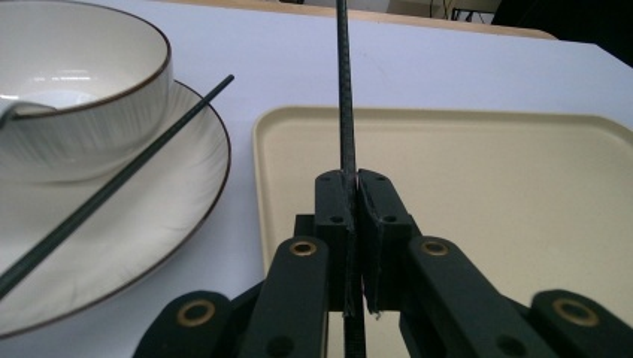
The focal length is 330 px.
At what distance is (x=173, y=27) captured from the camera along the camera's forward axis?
338 millimetres

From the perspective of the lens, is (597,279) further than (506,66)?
No

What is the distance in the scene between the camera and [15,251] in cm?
15.5

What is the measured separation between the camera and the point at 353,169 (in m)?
0.107

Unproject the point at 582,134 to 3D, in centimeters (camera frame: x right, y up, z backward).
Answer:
(27.0, 4.5, -32.6)

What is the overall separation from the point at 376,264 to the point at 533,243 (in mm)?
190

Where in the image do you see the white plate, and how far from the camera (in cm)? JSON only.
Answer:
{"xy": [175, 217], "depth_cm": 17.7}

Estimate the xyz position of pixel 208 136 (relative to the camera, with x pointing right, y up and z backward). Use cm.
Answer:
(-6.8, 2.7, -20.3)

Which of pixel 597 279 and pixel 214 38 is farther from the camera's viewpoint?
pixel 214 38

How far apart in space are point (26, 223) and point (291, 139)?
16.2 cm

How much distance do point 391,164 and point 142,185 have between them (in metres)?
0.169

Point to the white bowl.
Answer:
(82,96)

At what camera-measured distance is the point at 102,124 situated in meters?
0.139

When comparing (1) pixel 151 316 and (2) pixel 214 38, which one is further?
(2) pixel 214 38

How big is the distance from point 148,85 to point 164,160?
0.061 meters

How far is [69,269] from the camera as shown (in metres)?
0.152

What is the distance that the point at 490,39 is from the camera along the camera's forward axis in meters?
0.478

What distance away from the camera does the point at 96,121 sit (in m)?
0.136

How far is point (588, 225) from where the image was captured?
23.5 cm
